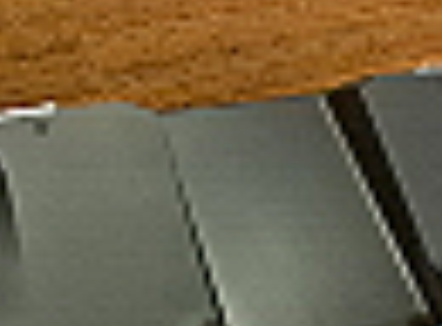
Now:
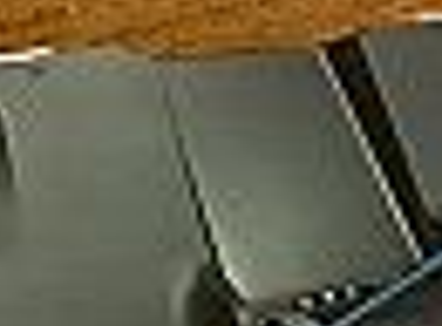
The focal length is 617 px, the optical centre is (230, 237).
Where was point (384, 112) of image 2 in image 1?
[384, 158]
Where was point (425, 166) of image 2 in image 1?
[426, 212]
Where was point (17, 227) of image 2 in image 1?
[20, 285]
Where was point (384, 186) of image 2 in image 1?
[384, 230]
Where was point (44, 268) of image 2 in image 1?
out of view
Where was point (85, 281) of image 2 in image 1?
out of view
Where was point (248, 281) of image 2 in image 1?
out of view
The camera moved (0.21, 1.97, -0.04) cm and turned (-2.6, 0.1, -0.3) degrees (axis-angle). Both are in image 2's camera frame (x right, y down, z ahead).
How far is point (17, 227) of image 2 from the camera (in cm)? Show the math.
In image 1: (20, 285)
Lens distortion: small
With the camera's turn undone = (20, 285) rotated by (2.6, -0.1, 0.3) degrees = (19, 256)
Parallax in y = 256 - 227 = 29 px
Pixels from centre = 256 - 237 = 19 px
Depth = (focal length * move down - pixels from centre * move ahead) / parallax = (617 * 1.97 - 19 * (-0.04)) / 29 = (1215.49 - (-0.76)) / 29 = 1216.25 / 29 = 41.9 cm
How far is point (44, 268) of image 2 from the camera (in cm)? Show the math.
In image 1: out of view, so can't triangulate
Depth by eye ~ 41.9 cm
